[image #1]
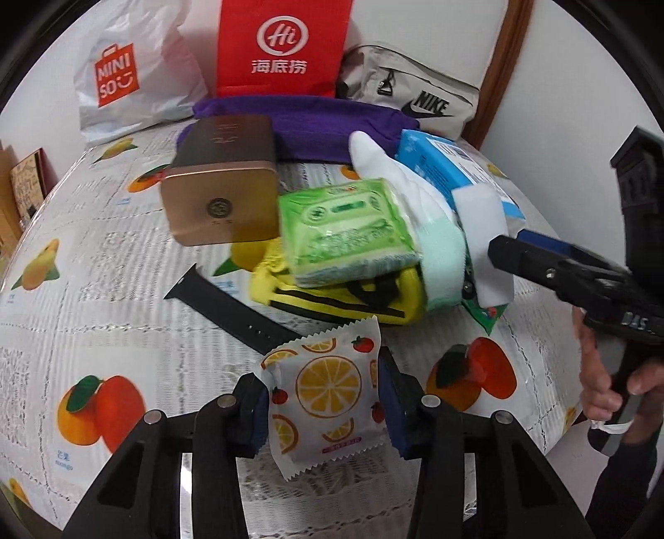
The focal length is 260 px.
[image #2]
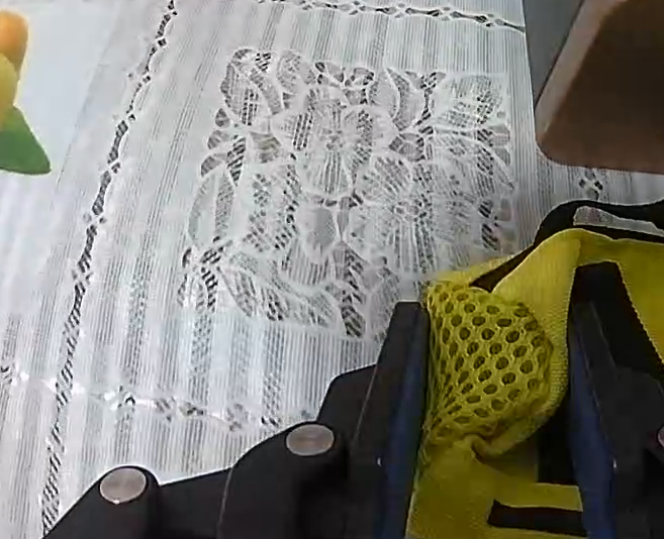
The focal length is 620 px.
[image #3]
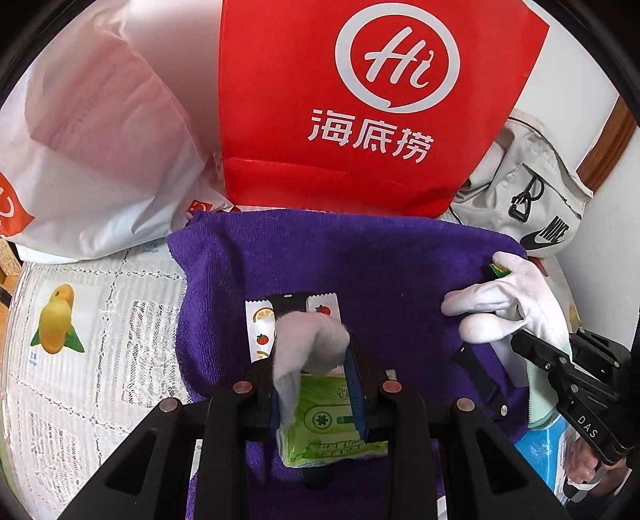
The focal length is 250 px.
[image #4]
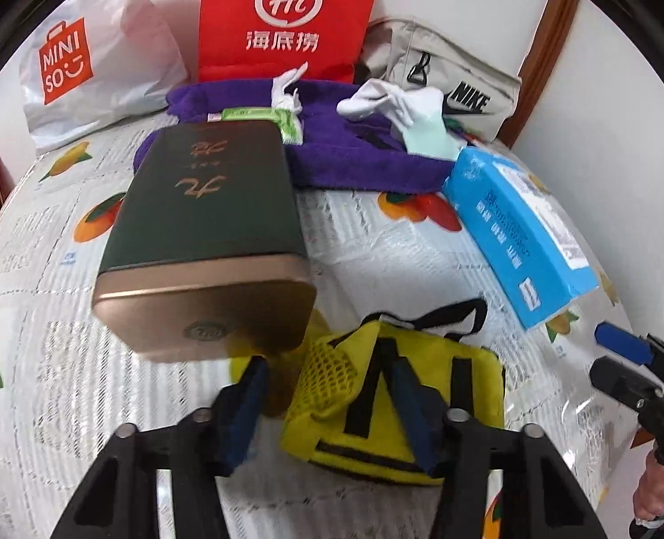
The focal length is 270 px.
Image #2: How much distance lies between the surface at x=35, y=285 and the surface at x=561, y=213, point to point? That's roughly 12.8 centimeters.
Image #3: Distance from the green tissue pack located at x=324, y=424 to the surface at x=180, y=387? It's about 9.5 centimeters.
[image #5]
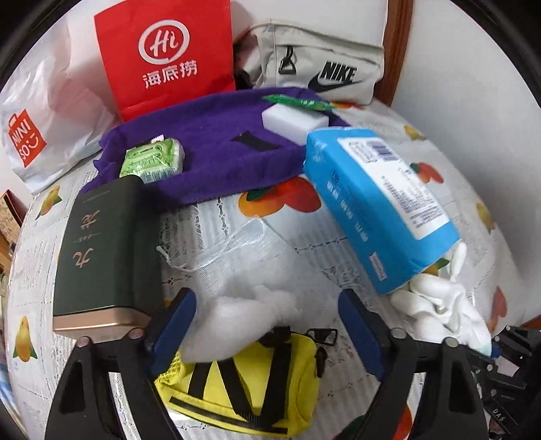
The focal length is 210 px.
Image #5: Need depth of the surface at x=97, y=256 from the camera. About 9.8 centimeters.
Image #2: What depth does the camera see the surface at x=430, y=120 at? 15.5 centimeters, roughly.
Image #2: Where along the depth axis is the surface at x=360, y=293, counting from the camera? That's 13.6 centimeters.
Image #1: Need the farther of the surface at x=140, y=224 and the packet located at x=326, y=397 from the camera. That would be the surface at x=140, y=224.
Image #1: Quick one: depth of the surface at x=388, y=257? Roughly 13.1 centimeters.
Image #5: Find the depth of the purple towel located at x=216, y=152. 23.9 centimeters.
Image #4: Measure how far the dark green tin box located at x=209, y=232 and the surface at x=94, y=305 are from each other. I get 4.8 centimeters.
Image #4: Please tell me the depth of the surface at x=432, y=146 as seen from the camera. Its depth is about 23.4 centimeters.
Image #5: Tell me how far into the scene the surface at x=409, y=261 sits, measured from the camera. About 11.2 centimeters from the camera.
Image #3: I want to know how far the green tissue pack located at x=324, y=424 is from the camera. The green tissue pack located at x=324, y=424 sits about 10.7 centimeters away.
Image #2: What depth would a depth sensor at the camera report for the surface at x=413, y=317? The depth is 11.2 centimeters.
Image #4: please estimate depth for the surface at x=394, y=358 It's about 11.0 centimeters away.
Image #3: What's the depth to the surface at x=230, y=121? 14.1 centimeters or so.
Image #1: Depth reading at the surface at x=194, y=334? The depth is 13.3 centimeters.
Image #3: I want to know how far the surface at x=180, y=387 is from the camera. Its depth is about 13.0 centimeters.
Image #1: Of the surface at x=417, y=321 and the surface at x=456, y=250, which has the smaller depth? The surface at x=456, y=250, I think.
